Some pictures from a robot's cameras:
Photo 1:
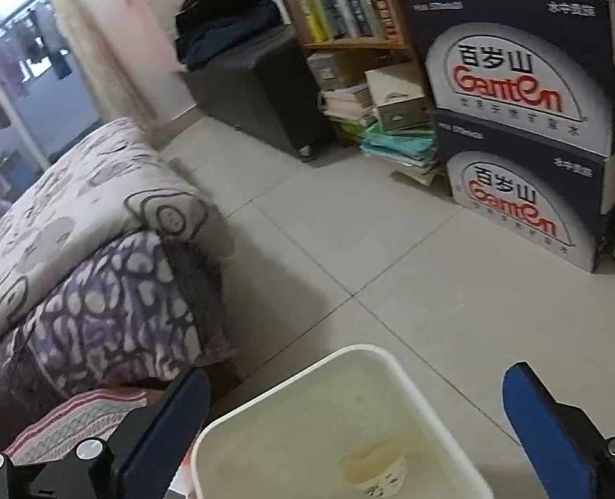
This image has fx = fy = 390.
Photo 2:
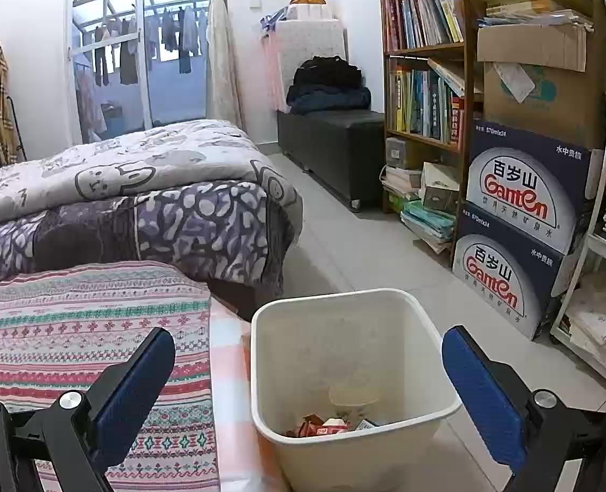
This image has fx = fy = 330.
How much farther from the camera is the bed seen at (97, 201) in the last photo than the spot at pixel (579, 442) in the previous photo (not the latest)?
574 millimeters
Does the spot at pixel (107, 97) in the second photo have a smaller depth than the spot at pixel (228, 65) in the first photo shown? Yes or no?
No
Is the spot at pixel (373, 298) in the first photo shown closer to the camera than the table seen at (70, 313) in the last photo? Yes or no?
No
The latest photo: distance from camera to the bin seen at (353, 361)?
About 502 millimeters
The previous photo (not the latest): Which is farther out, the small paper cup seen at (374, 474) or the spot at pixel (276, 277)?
The spot at pixel (276, 277)
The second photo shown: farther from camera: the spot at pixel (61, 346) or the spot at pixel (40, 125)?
The spot at pixel (40, 125)
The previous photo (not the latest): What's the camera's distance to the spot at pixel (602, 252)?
About 545 millimeters
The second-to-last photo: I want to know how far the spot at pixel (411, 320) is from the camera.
About 677 millimeters
